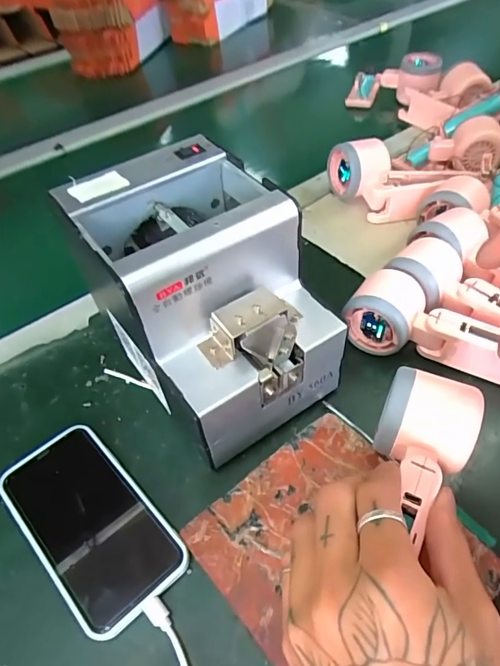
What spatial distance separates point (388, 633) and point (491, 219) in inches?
15.85

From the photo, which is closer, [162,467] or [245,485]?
[245,485]

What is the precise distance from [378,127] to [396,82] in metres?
0.07

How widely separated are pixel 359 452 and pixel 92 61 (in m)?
0.82

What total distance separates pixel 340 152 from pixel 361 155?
0.02 m

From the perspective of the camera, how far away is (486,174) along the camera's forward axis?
1.623 ft

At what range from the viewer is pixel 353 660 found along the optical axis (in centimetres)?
15.7

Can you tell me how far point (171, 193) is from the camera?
1.085ft

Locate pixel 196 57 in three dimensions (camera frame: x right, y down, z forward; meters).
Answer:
(-0.102, -0.531, 0.944)

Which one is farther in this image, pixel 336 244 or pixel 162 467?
pixel 336 244

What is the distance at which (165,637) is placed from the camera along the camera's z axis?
0.25 metres

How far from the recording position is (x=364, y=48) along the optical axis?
0.94 m

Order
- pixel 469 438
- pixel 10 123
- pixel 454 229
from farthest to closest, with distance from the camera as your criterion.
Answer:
pixel 10 123 → pixel 454 229 → pixel 469 438

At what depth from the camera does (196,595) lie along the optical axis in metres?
0.27

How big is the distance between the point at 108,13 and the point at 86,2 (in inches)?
1.35

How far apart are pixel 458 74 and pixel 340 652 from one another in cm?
69.1

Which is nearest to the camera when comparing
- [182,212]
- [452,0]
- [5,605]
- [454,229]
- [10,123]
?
[5,605]

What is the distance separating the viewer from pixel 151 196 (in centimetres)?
32.4

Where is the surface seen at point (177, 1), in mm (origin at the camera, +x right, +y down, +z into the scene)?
(-125, -577, 865)

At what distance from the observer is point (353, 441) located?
291mm

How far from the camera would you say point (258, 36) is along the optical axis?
100.0 centimetres

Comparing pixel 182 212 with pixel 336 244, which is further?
pixel 336 244

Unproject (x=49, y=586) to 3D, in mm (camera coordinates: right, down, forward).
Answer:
(-128, 163, 280)
